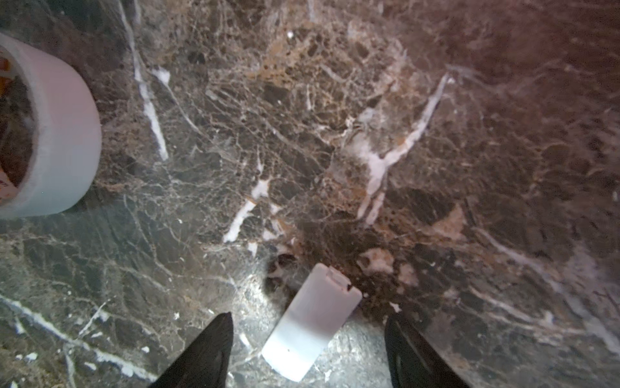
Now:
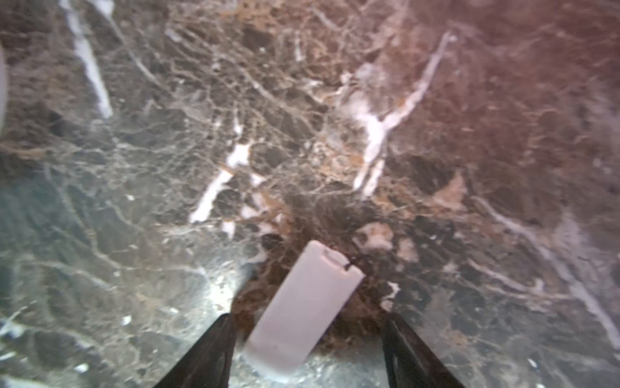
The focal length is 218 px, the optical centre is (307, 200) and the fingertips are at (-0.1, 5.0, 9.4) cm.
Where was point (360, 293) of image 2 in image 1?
[364, 311]
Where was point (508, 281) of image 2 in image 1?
[512, 310]
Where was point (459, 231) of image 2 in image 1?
[460, 259]
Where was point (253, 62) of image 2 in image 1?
[272, 113]
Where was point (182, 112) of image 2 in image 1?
[218, 155]
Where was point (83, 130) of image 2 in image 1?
[148, 170]
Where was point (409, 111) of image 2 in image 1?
[408, 148]
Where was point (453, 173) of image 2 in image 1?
[452, 205]
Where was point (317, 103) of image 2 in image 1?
[325, 145]
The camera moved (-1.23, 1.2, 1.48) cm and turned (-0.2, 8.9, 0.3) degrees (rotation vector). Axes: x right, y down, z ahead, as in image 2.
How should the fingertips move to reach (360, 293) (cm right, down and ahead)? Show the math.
Same point in image 1: (364, 311)
Lens distortion: small
Corrected for the turn = (364, 311) rotated by (0.2, -8.9, -0.3) degrees = (329, 307)
Disparity in x = 329 − 360 = -31 px
Pixels from centre = 329 − 307 = 22 px
Depth = (focal length × move right − pixels from centre × move ahead) / disparity = (218 × (-1.23) − 22 × 1.48) / (-31) = (-268.14 − 32.56) / (-31) = -300.7 / (-31) = 9.7 cm
Right of the camera ≈ 2.4 cm
Down from the camera ≈ 3.9 cm
From the fingertips = (right, down, depth) − fingertips = (2.4, 3.9, 9.7) − (-0.1, 5.0, 9.4) = (2.5, -1.1, 0.3) cm
Between the fingers? maybe
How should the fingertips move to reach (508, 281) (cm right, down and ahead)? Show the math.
Same point in image 1: (512, 310)
Lens distortion: small
Corrected for the turn = (512, 310) rotated by (0.2, -8.9, -0.3) degrees = (456, 295)
Disparity in x = 456 − 508 = -52 px
Pixels from centre = 456 − 307 = 149 px
Depth = (focal length × move right − pixels from centre × move ahead) / disparity = (218 × (-1.23) − 149 × 1.48) / (-52) = (-268.14 − 220.52) / (-52) = -488.66 / (-52) = 9.4 cm
Right of the camera ≈ 8.7 cm
Down from the camera ≈ 3.2 cm
From the fingertips = (right, down, depth) − fingertips = (8.7, 3.2, 9.4) − (-0.1, 5.0, 9.4) = (8.8, -1.8, 0.0) cm
Between the fingers? no
